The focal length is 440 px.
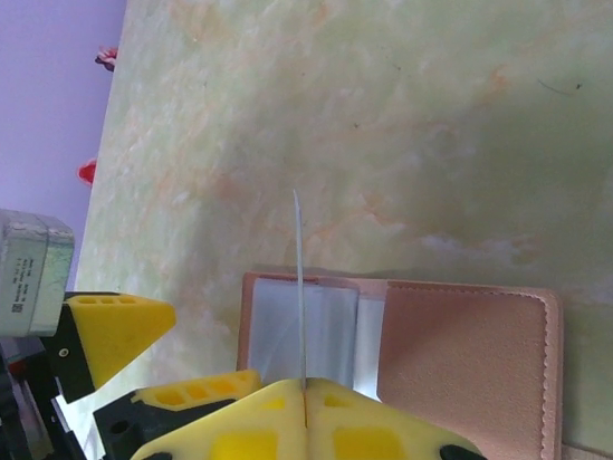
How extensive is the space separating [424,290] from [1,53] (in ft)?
2.175

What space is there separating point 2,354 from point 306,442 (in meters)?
0.172

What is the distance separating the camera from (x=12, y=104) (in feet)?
1.899

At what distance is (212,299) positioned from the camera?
0.276m

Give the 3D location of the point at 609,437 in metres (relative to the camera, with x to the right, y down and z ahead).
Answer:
(0.077, 0.053, 0.111)

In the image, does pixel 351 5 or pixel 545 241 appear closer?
pixel 545 241

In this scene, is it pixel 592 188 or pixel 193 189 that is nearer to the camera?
pixel 592 188

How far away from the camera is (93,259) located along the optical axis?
1.688 ft

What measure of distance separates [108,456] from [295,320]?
0.308 feet

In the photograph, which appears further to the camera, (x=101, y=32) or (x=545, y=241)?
(x=101, y=32)

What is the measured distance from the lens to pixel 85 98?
63.2 cm

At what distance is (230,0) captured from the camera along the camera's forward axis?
32.7 centimetres

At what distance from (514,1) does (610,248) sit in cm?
9.0

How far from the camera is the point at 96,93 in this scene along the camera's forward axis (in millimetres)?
640

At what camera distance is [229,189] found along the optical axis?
28.2 centimetres

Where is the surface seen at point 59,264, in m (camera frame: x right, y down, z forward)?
(-0.091, 0.013, 0.158)

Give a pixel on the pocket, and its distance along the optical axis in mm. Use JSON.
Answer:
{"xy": [329, 336], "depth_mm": 186}

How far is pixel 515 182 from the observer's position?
0.140 m
